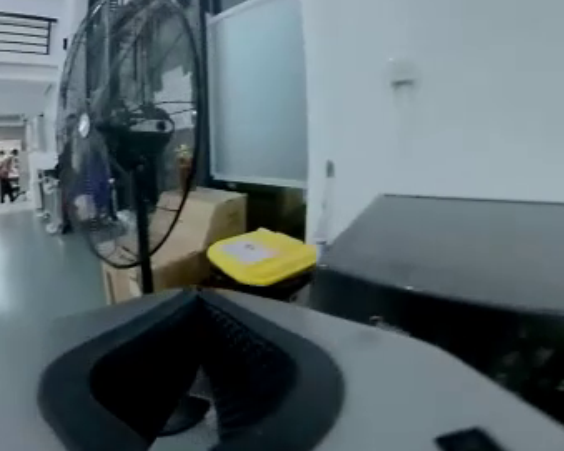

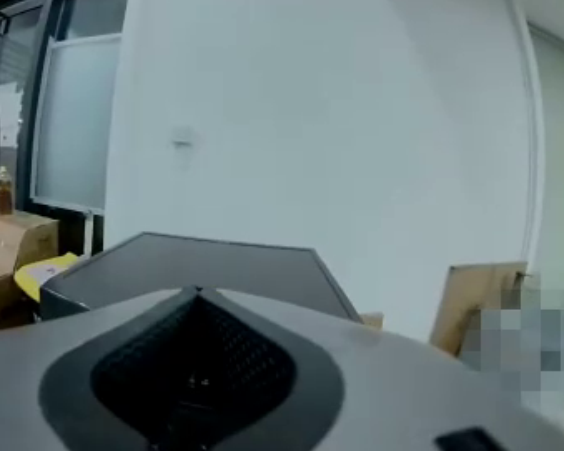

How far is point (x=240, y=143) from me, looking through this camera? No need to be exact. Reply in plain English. Roughly 3 feet from the viewpoint.
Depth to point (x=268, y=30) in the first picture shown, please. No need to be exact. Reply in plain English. Close to 4 feet.
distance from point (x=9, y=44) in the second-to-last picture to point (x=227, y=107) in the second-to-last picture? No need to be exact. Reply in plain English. Looks like 15 feet.
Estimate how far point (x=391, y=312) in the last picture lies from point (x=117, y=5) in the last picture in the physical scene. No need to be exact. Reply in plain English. Around 9 feet, point to point.
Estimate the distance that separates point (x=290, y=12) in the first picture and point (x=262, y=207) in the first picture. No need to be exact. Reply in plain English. That's roughly 4 feet.
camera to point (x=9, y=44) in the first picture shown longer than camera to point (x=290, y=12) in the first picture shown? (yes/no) yes
